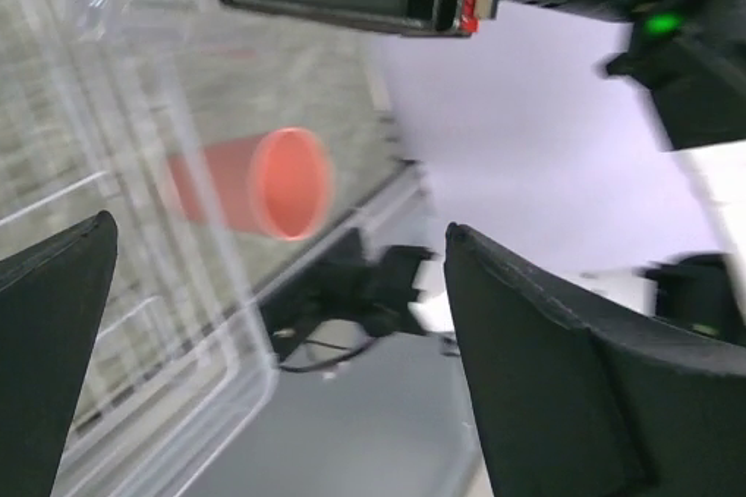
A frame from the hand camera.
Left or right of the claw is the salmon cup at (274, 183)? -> That's left.
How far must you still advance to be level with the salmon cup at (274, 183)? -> Roughly 8.7 inches.
